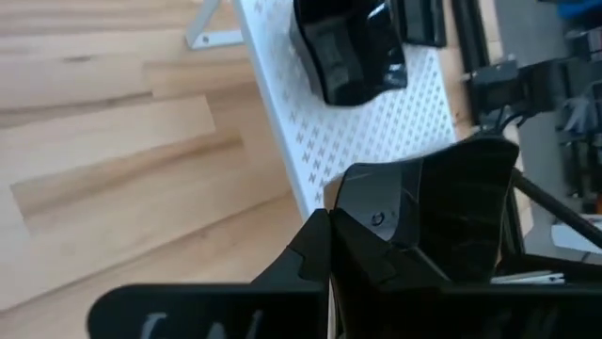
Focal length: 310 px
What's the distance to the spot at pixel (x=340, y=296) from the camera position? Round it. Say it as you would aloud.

nine centimetres

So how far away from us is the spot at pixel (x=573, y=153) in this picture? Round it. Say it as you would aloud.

three hundred thirty-two centimetres

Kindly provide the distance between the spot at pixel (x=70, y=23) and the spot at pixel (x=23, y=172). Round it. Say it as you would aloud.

thirteen centimetres

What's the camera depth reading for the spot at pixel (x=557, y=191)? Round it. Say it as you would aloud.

three hundred nine centimetres

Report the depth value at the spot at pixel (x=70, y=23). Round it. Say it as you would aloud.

twenty-six centimetres

